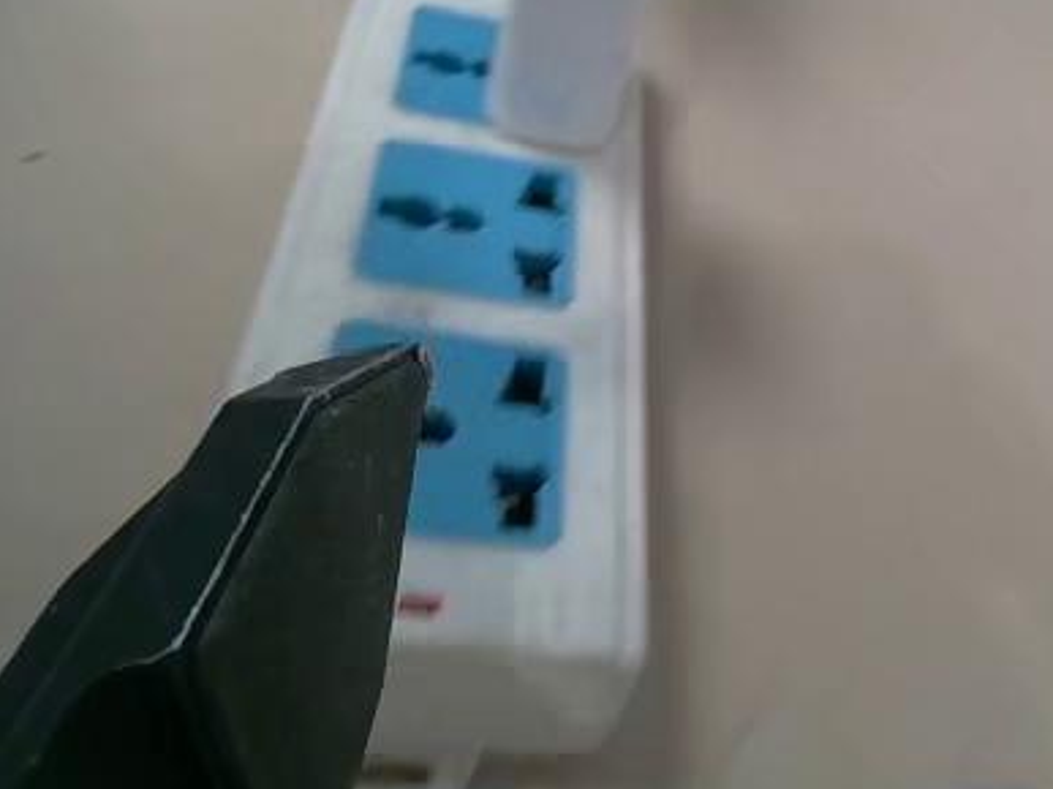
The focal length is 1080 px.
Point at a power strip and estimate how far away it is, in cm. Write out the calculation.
Pixel: (450, 235)
Edges: (248, 330), (643, 327)
Apparent size = √((643 - 248)² + (330 - 327)²) = 395 px
Real size ≈ 6.4 cm
Depth = focal length × real size / apparent size = 1080 × 6.4 / 395 = 17.5 cm
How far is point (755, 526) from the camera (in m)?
0.191
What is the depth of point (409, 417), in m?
0.101
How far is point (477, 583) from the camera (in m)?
0.146
